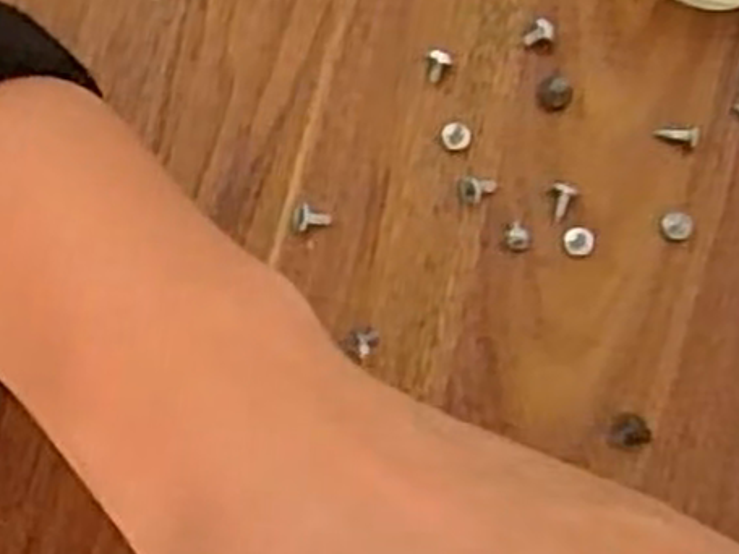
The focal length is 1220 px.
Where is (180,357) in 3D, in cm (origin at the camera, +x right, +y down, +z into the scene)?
(-3.3, 1.4, 21.1)

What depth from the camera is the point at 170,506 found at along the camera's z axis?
0.203m

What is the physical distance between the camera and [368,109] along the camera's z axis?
0.314 metres

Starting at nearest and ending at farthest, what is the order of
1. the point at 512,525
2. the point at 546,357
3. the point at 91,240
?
the point at 512,525
the point at 91,240
the point at 546,357

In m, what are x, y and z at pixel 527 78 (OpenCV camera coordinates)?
(0.041, -0.051, 0.318)

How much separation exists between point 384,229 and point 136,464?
120 mm

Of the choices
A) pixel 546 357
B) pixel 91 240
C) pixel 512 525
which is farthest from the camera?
pixel 546 357

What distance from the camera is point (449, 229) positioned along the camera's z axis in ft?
1.011

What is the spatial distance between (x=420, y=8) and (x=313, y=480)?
0.523 ft

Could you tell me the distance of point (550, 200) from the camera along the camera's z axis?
308 millimetres

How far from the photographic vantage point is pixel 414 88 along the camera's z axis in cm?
31.5

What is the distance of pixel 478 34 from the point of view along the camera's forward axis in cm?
31.9

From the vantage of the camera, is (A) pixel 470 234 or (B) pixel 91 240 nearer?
(B) pixel 91 240

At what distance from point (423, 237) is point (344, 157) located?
29 millimetres

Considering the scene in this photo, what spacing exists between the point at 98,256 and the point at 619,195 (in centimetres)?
14.8

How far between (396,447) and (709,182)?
14.4cm

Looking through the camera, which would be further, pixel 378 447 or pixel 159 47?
pixel 159 47

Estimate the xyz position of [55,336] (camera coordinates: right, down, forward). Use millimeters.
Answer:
(-55, 10, 210)

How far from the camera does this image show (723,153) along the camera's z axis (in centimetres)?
31.7

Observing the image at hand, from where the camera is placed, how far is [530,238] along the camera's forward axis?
307 mm

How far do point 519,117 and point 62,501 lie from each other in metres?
0.148

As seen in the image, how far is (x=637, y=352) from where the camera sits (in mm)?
305

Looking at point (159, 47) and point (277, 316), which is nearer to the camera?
point (277, 316)
